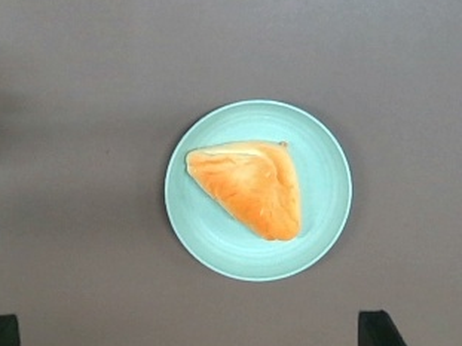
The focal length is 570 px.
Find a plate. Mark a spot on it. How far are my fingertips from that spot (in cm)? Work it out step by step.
Where the fingertips would meet: at (194, 309), depth ≈ 15.5 cm
Plate: at (226, 245), depth ≈ 63.4 cm
Ahead = object depth − fingertip depth = 63.4 − 15.5 = 47.9 cm
Right of the fingertips ≈ 0.5 cm
Down from the fingertips ≈ 9.4 cm
Total distance = √(ahead² + right² + down²) = √(47.9² + 0.5² + 9.4²) = 48.8 cm
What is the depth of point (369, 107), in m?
0.626
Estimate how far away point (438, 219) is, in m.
0.642
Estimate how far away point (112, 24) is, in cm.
61.4
